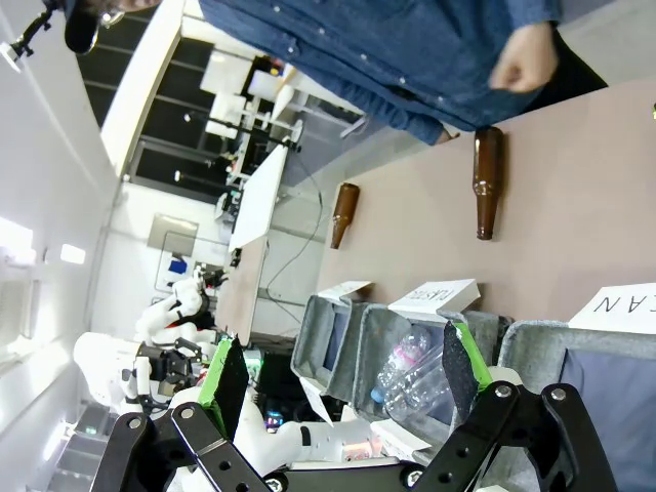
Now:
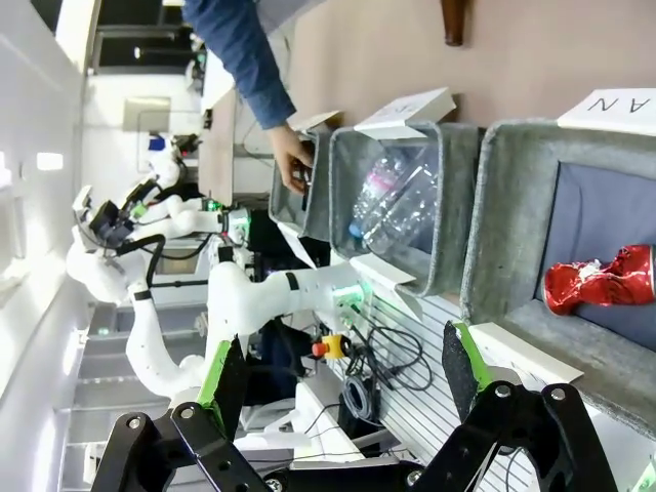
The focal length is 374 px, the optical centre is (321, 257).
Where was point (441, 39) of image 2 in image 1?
[473, 233]
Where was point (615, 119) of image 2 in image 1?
[616, 319]
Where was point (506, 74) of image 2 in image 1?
[528, 269]
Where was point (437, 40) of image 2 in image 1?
[470, 233]
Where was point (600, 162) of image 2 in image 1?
[601, 348]
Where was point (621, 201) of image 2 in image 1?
[616, 380]
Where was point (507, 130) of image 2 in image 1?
[526, 327]
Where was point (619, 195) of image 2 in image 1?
[615, 375]
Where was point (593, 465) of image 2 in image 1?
on the gripper
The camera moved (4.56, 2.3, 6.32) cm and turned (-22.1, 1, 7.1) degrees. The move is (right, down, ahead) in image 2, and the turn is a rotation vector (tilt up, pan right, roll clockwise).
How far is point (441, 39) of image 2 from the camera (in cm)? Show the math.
Match in image 1: (473, 233)
Lens distortion: too large to triangulate
Depth by eye ≈ 44.2 cm
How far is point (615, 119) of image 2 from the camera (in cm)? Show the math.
Match in image 1: (616, 319)
Lens distortion: too large to triangulate
Depth by eye ≈ 19.9 cm
